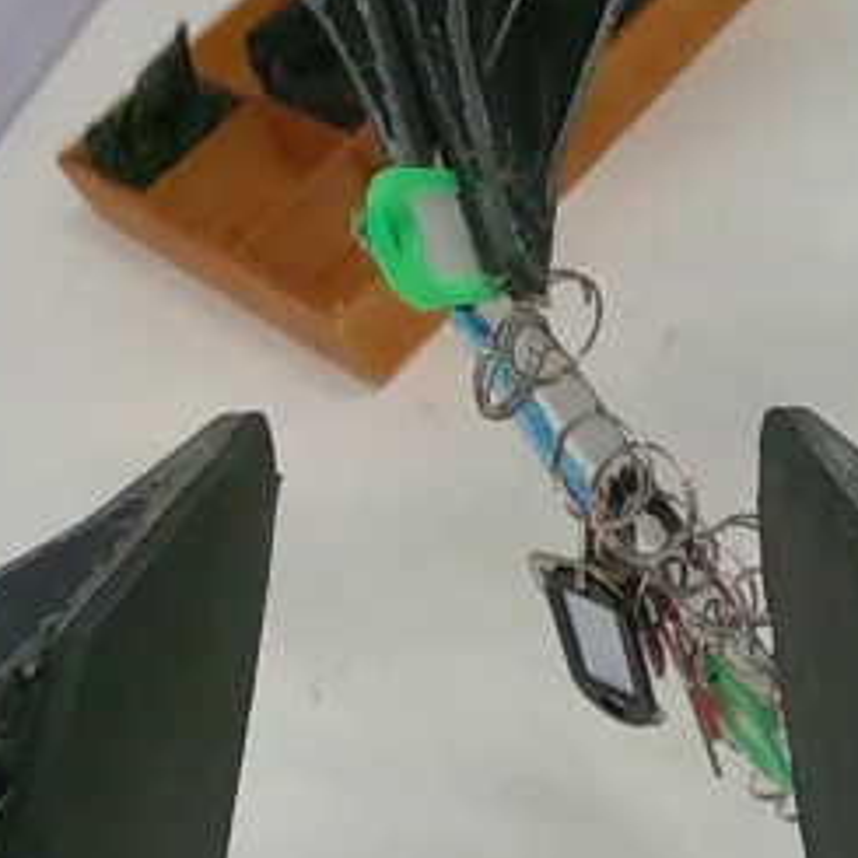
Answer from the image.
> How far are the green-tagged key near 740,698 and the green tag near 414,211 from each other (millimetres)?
Taking depth into account, the green-tagged key near 740,698 and the green tag near 414,211 are 128 millimetres apart.
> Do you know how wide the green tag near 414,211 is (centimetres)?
Measured across, the green tag near 414,211 comes to 1.6 centimetres.
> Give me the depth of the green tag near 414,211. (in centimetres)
In this image, the depth of the green tag near 414,211 is roughly 22.4 centimetres.
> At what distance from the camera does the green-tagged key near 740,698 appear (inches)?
Along the camera's viewing axis, the green-tagged key near 740,698 is 11.0 inches out.
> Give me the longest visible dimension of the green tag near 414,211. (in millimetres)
The object referred to as the green tag near 414,211 is roughly 24 millimetres long.
